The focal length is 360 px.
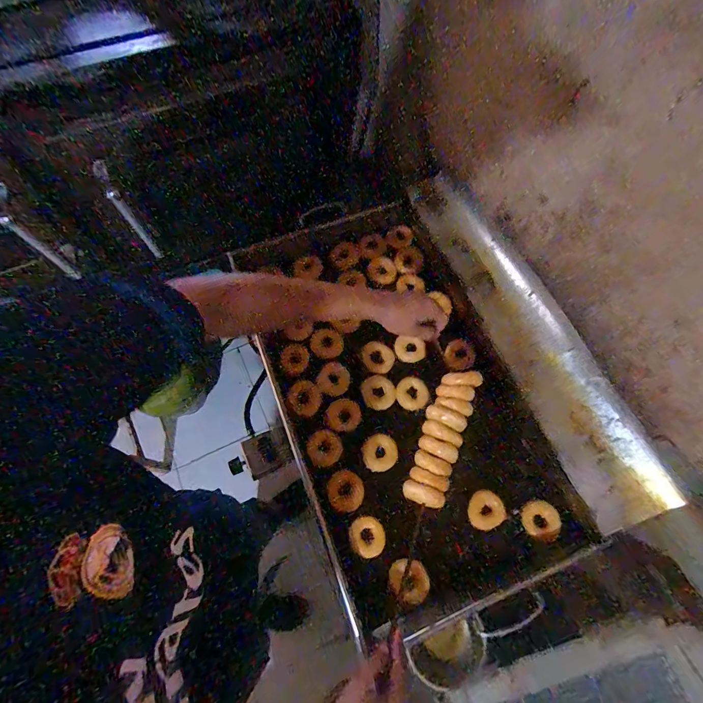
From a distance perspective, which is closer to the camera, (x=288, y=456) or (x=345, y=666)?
(x=345, y=666)

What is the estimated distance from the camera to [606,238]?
692mm

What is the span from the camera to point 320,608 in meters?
0.62

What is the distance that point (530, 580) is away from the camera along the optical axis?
628mm

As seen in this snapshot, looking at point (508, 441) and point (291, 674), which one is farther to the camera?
point (508, 441)

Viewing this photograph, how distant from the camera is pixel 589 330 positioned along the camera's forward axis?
712mm

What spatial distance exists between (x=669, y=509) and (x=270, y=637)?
2.334 ft

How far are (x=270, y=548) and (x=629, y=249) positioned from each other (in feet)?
2.88

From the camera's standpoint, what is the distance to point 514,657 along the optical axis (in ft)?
2.01

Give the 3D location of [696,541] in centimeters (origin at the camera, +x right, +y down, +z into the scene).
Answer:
(58.2, 32.0, 61.2)

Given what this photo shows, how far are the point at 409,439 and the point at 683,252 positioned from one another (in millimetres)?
615

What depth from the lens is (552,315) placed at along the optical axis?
29.53 inches

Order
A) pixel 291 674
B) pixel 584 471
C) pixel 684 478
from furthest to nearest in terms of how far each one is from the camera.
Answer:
pixel 584 471 → pixel 684 478 → pixel 291 674

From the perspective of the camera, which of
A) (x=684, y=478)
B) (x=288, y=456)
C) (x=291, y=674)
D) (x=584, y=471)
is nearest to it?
(x=291, y=674)

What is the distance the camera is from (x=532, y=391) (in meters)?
0.76

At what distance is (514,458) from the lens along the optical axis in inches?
30.02

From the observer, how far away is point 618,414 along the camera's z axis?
0.69 metres

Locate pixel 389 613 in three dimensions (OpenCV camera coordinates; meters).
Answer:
(0.065, 0.453, 0.627)

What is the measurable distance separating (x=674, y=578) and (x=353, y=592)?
554 mm

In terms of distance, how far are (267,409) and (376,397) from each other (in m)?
0.34

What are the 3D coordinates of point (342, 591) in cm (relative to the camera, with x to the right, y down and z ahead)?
(-1.6, 42.5, 64.3)

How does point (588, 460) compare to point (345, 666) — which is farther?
point (588, 460)

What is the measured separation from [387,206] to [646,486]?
2.383 feet
